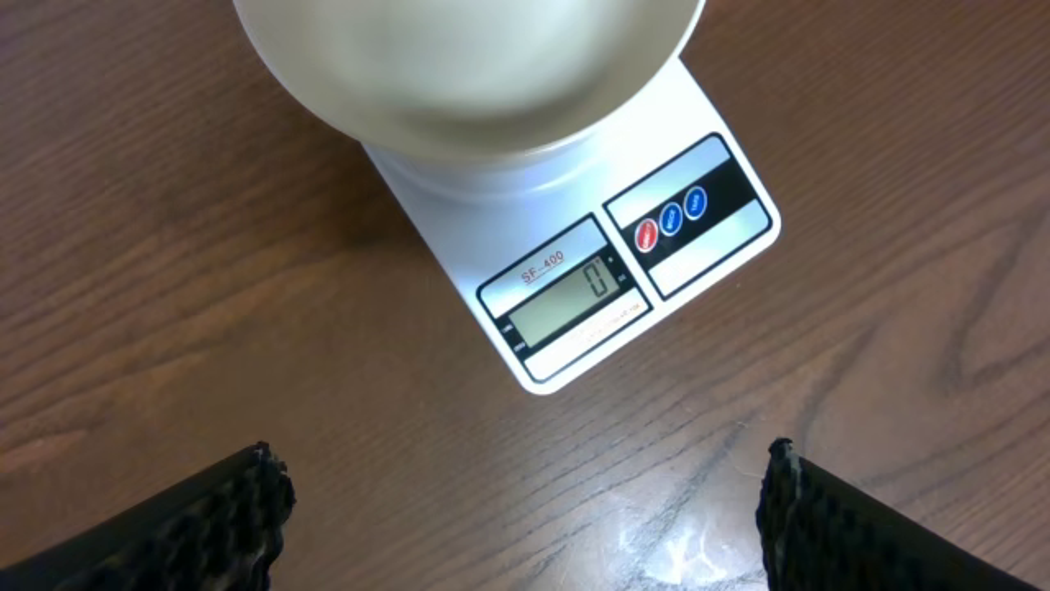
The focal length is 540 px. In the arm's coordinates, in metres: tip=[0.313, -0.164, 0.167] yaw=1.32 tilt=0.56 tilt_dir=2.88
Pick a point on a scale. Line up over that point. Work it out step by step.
Scale: at (584, 237)
Spot straight below the gripper: (523, 400)
Gap right in the picture ≈ 0.027 m
Gap up in the picture ≈ 0.078 m
Picture right, in the arm's axes = (cos(yaw), sin(yaw)) = (cos(1.32), sin(1.32)) = (0.248, 0.969)
Picture up, in the arm's axes = (-sin(yaw), cos(yaw)) = (-0.969, 0.248)
Move = gap right × picture right + gap up × picture up = 0.027 × (0.248, 0.969) + 0.078 × (-0.969, 0.248) = (-0.069, 0.046) m
Goal = tip + move = (0.313, -0.164) + (-0.069, 0.046) = (0.244, -0.118) m
Length of the move = √((-0.069)² + 0.046²) = 0.083 m
Lined up before the move (within 0.02 m)? 0.083 ≥ 0.02, so no
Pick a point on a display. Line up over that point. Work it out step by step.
Display: at (588, 286)
Spot straight below the gripper: (523, 400)
Gap right in the picture ≈ 0.030 m
Gap up in the picture ≈ 0.055 m
Picture right, in the arm's axes = (cos(yaw), sin(yaw)) = (cos(1.32), sin(1.32)) = (0.248, 0.969)
Picture up, in the arm's axes = (-sin(yaw), cos(yaw)) = (-0.969, 0.248)
Move = gap right × picture right + gap up × picture up = 0.030 × (0.248, 0.969) + 0.055 × (-0.969, 0.248) = (-0.046, 0.043) m
Goal = tip + move = (0.313, -0.164) + (-0.046, 0.043) = (0.267, -0.121) m
Length of the move = √((-0.046)² + 0.043²) = 0.063 m
Lined up before the move (within 0.02 m)? 0.063 ≥ 0.02, so no
